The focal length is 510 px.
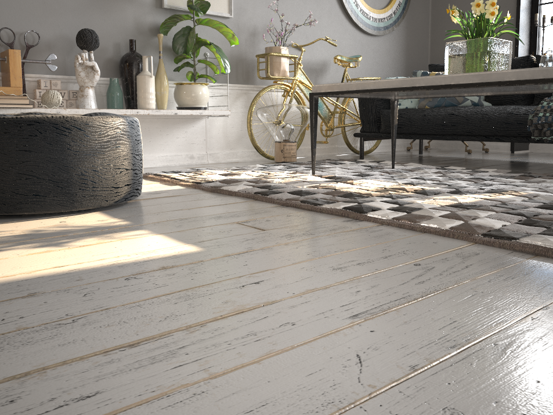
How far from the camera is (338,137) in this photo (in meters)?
4.71

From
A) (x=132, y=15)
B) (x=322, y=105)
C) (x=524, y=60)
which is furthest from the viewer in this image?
(x=322, y=105)

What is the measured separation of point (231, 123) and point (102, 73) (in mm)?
1060

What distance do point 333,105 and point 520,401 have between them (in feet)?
12.9

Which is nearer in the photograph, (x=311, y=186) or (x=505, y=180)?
(x=311, y=186)

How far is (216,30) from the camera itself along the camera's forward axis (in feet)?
12.3

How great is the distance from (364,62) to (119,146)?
11.4 ft

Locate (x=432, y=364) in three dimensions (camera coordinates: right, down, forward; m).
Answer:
(0.21, 0.21, 0.70)

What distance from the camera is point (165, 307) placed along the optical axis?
2.96 feet

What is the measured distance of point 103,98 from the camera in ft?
10.7

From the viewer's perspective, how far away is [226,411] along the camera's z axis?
1.92 feet

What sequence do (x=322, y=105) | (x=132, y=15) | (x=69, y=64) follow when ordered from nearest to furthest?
(x=69, y=64) → (x=132, y=15) → (x=322, y=105)

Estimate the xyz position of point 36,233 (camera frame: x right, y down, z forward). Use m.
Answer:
(-0.69, 0.07, 1.48)

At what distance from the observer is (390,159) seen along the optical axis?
416 centimetres

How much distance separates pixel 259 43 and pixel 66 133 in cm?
262

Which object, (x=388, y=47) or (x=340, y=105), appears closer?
(x=340, y=105)

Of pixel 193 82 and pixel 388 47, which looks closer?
pixel 193 82

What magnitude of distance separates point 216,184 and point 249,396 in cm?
189

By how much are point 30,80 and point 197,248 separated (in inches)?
88.6

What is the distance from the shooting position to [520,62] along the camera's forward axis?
3.68 m

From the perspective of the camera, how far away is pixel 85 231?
1.50 meters

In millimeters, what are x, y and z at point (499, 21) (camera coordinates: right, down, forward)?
(1030, -858, 2330)

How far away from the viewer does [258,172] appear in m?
2.93
